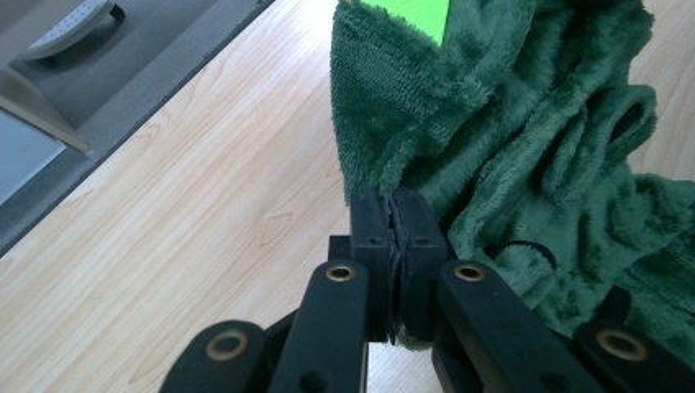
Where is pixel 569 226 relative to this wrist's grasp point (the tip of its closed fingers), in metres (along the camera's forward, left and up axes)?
(0.052, -0.094, -0.007)

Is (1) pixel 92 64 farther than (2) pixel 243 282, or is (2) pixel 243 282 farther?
(1) pixel 92 64

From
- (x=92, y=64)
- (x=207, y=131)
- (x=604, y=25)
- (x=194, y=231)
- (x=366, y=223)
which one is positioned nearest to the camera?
(x=366, y=223)

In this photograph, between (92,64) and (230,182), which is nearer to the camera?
(230,182)

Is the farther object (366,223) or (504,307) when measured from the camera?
(366,223)

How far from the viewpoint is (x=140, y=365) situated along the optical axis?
0.241 m

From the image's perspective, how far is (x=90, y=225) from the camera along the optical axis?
29.9 centimetres

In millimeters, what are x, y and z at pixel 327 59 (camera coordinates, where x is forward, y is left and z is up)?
(315, 18, 122)

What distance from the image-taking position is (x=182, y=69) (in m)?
1.166

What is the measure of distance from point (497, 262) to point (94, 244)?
309mm

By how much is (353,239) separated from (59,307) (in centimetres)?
30.4

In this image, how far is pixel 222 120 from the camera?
31.4 cm

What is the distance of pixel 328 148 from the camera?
0.277 metres

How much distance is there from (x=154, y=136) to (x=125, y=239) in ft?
0.321

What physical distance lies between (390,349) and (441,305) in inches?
6.14

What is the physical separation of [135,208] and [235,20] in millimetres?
1117

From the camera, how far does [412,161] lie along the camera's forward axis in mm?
114

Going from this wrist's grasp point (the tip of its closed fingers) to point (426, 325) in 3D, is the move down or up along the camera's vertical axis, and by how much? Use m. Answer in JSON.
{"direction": "down", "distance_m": 0.022}

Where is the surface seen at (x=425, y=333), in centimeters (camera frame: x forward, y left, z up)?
(8.1, -1.8, -3.1)

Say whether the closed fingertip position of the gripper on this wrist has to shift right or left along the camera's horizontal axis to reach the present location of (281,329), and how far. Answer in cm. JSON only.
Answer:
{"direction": "left", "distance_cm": 2.2}

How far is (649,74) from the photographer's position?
0.245 m

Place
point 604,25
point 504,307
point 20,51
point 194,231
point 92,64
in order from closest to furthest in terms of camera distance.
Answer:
point 504,307 → point 604,25 → point 194,231 → point 20,51 → point 92,64

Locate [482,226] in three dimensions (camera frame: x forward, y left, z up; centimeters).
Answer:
(11.8, -4.5, -1.0)

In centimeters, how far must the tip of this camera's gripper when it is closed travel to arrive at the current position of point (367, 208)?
2.0

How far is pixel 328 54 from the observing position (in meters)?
0.317

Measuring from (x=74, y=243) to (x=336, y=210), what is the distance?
0.226 metres

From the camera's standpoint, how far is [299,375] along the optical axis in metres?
0.048
